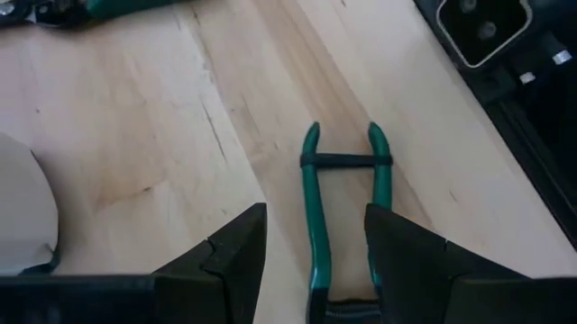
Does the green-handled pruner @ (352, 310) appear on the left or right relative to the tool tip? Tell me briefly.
Right for the green-handled pruner @ (352, 310).
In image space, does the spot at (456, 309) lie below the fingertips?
Yes.
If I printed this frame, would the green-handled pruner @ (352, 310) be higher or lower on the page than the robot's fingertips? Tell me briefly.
In the frame, the green-handled pruner @ (352, 310) appears lower than the robot's fingertips.
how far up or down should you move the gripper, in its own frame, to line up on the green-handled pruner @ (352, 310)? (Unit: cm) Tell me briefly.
6.5 cm down in the wrist view.
